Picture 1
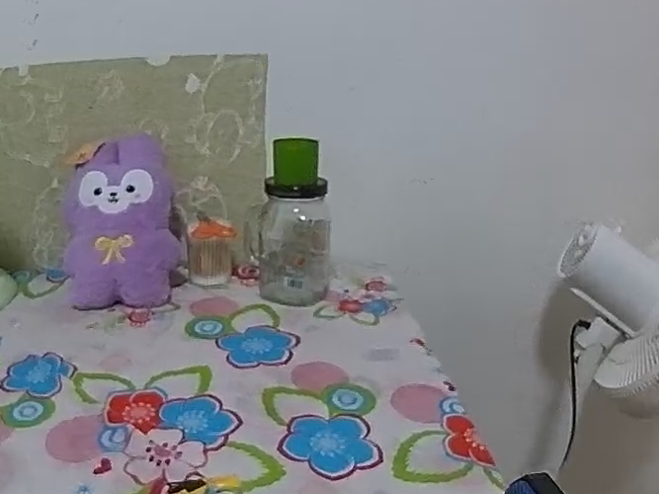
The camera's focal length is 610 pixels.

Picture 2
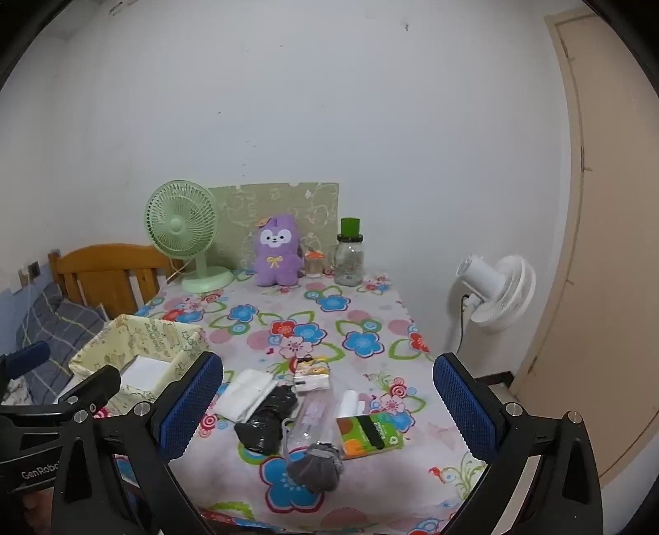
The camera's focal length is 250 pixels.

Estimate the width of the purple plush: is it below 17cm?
yes
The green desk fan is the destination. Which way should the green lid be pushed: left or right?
left
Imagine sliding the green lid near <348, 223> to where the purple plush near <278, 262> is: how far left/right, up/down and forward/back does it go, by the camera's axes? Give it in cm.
19.3cm to the left; 10.1cm down; 3.6cm forward
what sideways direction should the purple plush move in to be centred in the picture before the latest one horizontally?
right
